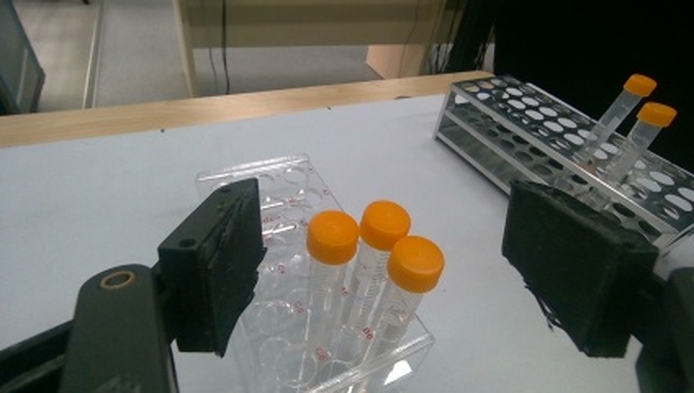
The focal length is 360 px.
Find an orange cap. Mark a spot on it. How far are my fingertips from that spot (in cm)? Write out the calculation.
Where the fingertips would meet: pixel (378, 202), depth ≈ 11.2 cm
Orange cap: pixel (414, 262), depth ≈ 13.4 cm
Ahead = object depth − fingertip depth = 13.4 − 11.2 = 2.2 cm
Right of the fingertips ≈ 1.6 cm
Down from the fingertips ≈ 2.3 cm
Distance = √(ahead² + right² + down²) = √(2.2² + 1.6² + 2.3²) = 3.6 cm
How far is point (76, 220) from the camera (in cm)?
27.7
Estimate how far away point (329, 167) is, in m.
0.37
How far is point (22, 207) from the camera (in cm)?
27.9
